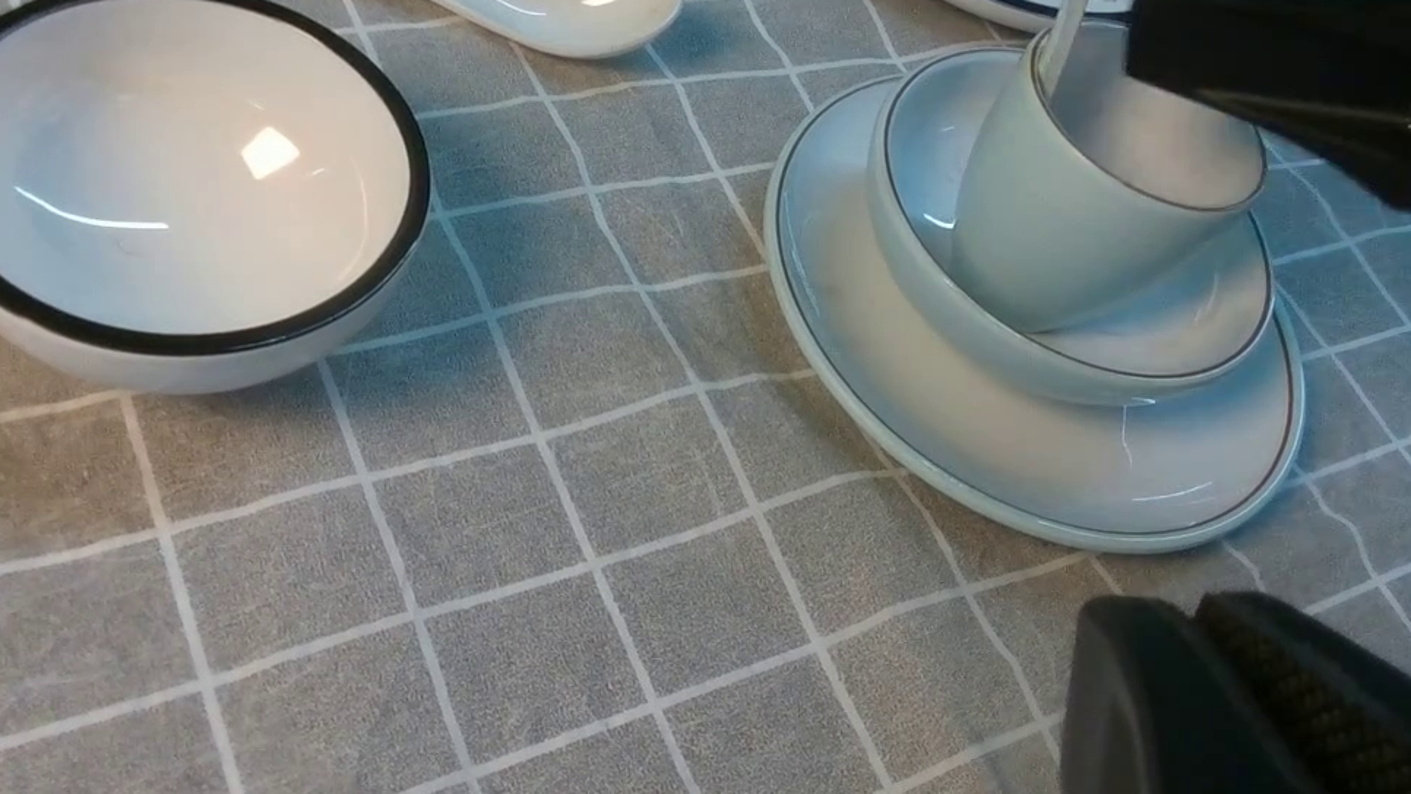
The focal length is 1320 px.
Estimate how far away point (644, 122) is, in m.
0.429
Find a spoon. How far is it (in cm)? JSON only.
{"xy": [576, 19], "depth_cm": 42.8}
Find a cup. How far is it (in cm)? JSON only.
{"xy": [1069, 231], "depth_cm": 35.7}
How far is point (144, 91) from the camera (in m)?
0.336
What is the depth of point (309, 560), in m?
0.315
